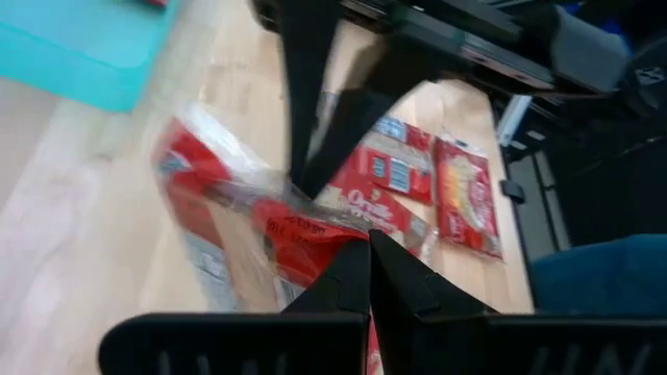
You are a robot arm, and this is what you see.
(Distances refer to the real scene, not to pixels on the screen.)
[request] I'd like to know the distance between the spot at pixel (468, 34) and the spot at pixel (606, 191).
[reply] Approx. 240.7 cm
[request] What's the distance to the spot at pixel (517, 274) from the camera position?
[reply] Approx. 45.9 cm
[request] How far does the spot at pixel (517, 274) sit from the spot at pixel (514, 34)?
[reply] Approx. 42.2 cm
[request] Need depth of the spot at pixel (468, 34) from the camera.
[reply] Approx. 12.3 cm
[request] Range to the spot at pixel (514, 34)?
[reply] Approx. 12.0 cm
